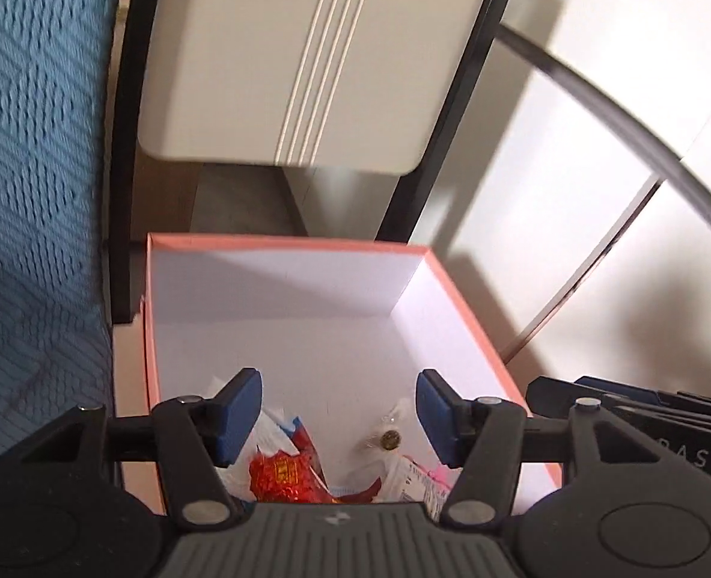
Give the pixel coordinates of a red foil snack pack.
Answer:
(284, 474)

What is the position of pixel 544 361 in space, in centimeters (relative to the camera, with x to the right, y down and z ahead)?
(22.5, 8.6, 49.8)

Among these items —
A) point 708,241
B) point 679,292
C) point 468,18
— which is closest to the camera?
point 708,241

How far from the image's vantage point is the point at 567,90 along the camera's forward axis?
459mm

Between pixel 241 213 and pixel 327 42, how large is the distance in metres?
0.882

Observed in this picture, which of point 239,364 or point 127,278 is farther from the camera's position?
point 239,364

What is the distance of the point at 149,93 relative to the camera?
309mm

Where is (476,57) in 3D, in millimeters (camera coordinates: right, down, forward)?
(127, -237, 410)

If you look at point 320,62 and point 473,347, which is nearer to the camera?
point 320,62

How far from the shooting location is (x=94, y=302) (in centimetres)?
41.1

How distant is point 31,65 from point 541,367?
0.597 meters

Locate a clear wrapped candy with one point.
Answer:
(389, 439)

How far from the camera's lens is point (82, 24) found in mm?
241

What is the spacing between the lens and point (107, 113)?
310 mm

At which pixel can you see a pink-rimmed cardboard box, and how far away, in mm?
[281,244], 434 mm

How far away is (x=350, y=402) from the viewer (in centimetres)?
47.0

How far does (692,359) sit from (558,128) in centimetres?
29.9

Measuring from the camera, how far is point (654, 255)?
0.372m

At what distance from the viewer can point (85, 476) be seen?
0.062m

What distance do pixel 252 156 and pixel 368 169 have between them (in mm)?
128

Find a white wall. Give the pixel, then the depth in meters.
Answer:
[642, 77], 0.372 meters
